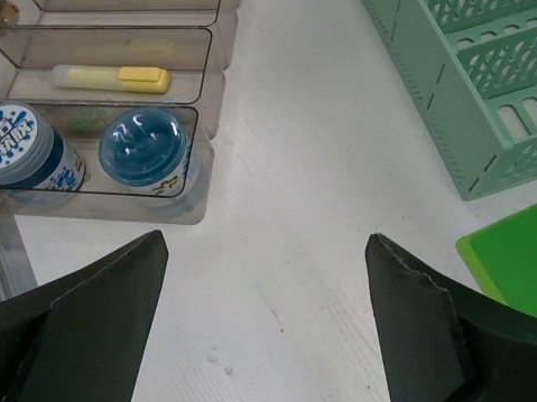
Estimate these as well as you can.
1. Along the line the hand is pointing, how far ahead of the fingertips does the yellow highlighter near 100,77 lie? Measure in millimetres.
269 mm more.
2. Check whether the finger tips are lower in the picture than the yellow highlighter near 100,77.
Yes.
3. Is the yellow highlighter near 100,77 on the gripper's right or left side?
Pretty sure it's left.
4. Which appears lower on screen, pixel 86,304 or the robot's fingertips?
In the picture, pixel 86,304 appears lower than the robot's fingertips.
